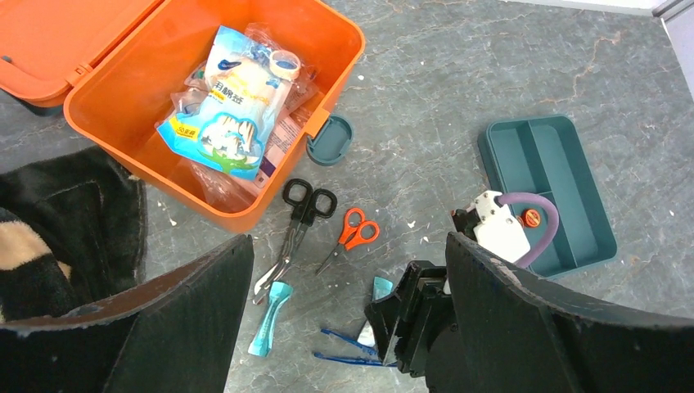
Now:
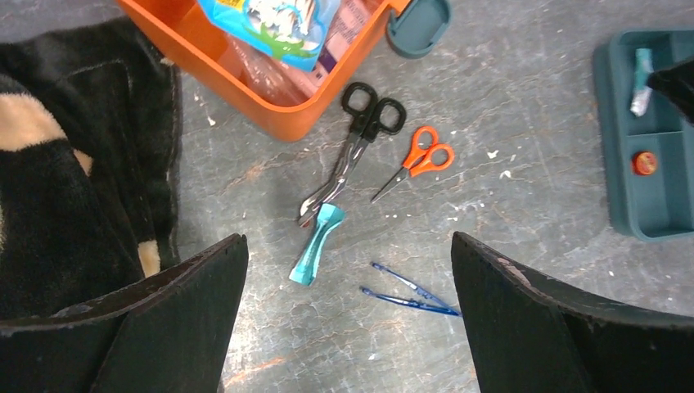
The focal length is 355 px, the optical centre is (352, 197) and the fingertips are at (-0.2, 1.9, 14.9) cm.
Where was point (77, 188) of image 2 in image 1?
[62, 294]
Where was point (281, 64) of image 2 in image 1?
[229, 176]
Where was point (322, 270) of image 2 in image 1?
[277, 341]
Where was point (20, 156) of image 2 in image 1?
[17, 273]
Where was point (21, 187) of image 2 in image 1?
[19, 299]
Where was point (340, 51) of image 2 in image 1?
[277, 158]
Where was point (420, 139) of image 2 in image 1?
[350, 219]
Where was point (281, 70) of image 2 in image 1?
[230, 179]
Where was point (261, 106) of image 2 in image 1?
[215, 214]
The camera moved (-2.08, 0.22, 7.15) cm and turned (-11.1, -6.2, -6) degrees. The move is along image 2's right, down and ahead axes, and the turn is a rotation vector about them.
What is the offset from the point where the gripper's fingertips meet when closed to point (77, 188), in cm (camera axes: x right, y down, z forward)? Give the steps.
Same point in image 1: (62, 294)
Lens distortion: small
Without the rotation = (62, 294) rotated by (11.1, 6.2, 6) degrees = (123, 193)
Shift in x = 123 − 77 = 46 px
Pixels from centre = 123 − 352 = -229 px
Depth = (focal length × move right − pixels from centre × move ahead) ÷ shift = (355 × (-2.08) − (-229) × 7.15) ÷ 46 = (-738.4 − (-1637.35)) ÷ 46 = 898.95 ÷ 46 = 19.5 cm
Right of the camera ≈ -15.3 cm
Down from the camera ≈ -0.5 cm
Offset = (right, down, depth) − fingertips = (-15.3, -0.5, 19.5) − (-0.2, 1.9, 14.9) = (-15.1, -2.4, 4.6) cm
Between the fingers? no
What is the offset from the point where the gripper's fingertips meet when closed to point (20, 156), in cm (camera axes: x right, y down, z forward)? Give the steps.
Same point in image 1: (17, 273)
Lens distortion: small
Without the rotation = (17, 273) rotated by (11.1, 6.2, 6) degrees = (85, 170)
Shift in x = 85 − 20 = 65 px
Pixels from centre = 85 − 352 = -267 px
Depth = (focal length × move right − pixels from centre × move ahead) ÷ shift = (355 × (-2.08) − (-267) × 7.15) ÷ 65 = (-738.4 − (-1909.05)) ÷ 65 = 1170.65 ÷ 65 = 18.0 cm
Right of the camera ≈ -17.0 cm
Down from the camera ≈ -2.1 cm
Offset = (right, down, depth) − fingertips = (-17.0, -2.1, 18.0) − (-0.2, 1.9, 14.9) = (-16.8, -4.0, 3.1) cm
Between the fingers? no
